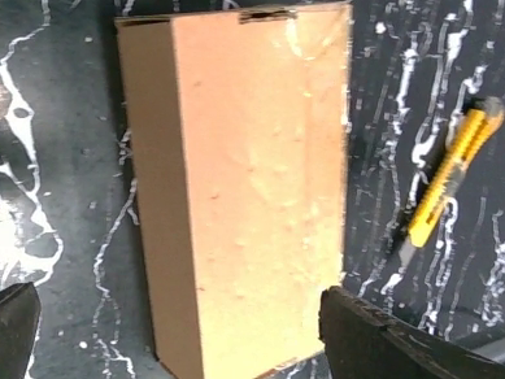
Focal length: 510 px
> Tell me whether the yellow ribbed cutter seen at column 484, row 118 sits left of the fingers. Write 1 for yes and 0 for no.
0
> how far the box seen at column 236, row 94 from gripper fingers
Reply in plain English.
I estimate 3.8 in.
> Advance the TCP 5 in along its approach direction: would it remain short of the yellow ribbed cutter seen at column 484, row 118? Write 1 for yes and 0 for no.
1
